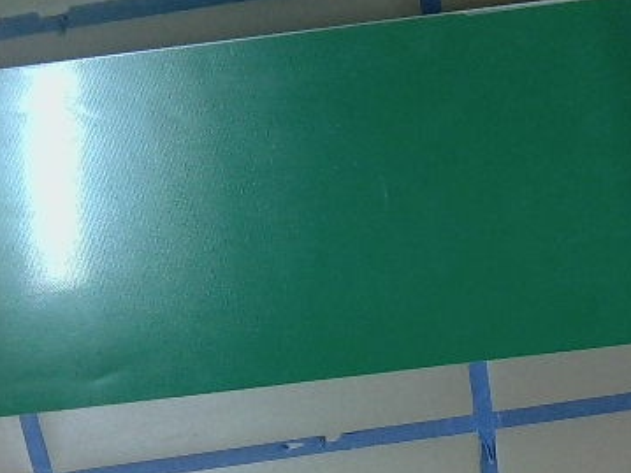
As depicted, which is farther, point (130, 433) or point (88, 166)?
point (130, 433)

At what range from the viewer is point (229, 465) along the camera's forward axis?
1.487ft

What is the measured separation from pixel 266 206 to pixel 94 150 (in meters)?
0.07

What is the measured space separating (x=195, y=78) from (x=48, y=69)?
0.200 ft

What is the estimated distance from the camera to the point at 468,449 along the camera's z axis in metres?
0.44

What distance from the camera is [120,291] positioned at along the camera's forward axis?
14.46 inches

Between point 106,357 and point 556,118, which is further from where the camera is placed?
point 106,357

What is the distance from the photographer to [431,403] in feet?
1.43

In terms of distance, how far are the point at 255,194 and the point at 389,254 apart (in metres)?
0.06

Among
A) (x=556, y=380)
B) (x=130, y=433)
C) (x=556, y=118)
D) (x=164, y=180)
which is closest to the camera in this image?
(x=556, y=118)

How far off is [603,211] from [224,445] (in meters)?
0.24

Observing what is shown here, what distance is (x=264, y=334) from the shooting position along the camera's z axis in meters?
0.36

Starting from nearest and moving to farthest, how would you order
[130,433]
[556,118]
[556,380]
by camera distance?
1. [556,118]
2. [556,380]
3. [130,433]

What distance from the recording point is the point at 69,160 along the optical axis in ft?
1.19

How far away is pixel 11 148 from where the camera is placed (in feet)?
1.20

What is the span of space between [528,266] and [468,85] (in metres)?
0.08

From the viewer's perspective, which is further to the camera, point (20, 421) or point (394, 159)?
point (20, 421)

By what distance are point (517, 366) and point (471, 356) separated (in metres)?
0.09

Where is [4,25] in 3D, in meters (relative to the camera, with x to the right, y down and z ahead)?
(-0.150, -0.102, 0.429)

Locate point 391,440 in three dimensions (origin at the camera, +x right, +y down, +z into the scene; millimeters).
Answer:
(41, 112, 440)

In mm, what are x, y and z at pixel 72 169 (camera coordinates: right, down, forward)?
(-101, -28, 363)

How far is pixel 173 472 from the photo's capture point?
45.8 cm

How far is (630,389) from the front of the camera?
421mm
